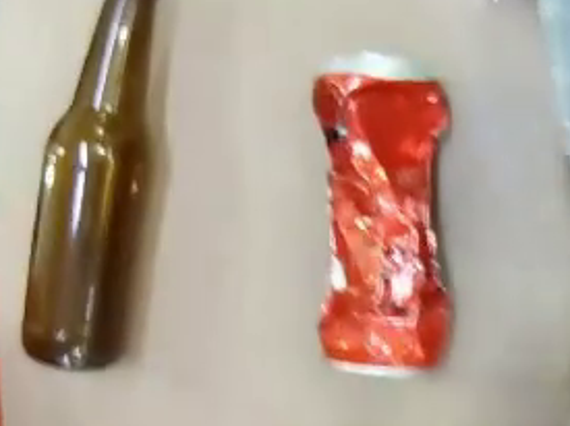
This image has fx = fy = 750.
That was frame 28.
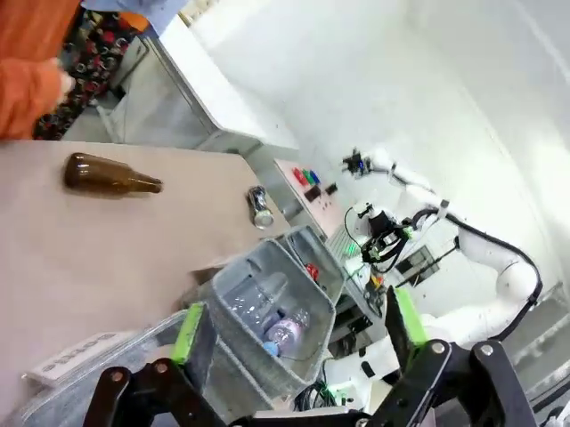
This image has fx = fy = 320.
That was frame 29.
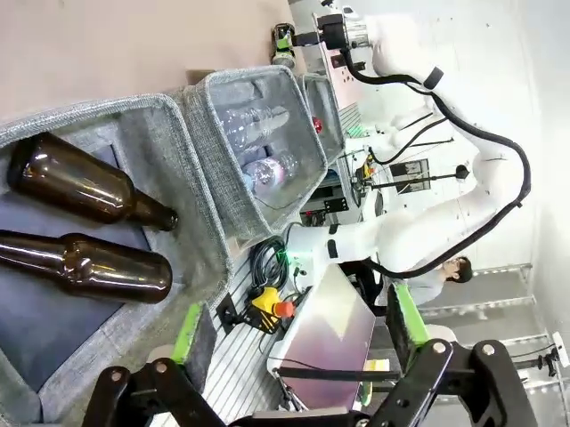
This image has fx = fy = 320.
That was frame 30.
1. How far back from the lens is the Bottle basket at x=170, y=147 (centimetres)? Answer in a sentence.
The depth is 31.4 centimeters.
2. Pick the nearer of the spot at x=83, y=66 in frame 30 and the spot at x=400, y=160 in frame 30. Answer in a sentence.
The closer one is the spot at x=83, y=66 in frame 30.
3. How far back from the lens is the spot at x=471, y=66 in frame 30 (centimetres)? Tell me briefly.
257.7 centimeters.
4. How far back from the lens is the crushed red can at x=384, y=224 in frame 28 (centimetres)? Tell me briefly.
28.4 centimeters.
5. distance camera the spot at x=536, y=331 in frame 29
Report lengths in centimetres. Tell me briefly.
272.5 centimeters or so.
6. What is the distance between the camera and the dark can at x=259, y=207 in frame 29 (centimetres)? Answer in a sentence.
The depth is 91.1 centimeters.
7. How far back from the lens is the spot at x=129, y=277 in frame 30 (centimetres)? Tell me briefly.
Close to 26.2 centimeters.
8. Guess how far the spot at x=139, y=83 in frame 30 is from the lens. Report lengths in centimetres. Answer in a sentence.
I'd estimate 34.9 centimeters.
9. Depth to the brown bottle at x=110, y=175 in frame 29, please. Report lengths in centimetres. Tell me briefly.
43.8 centimeters or so.
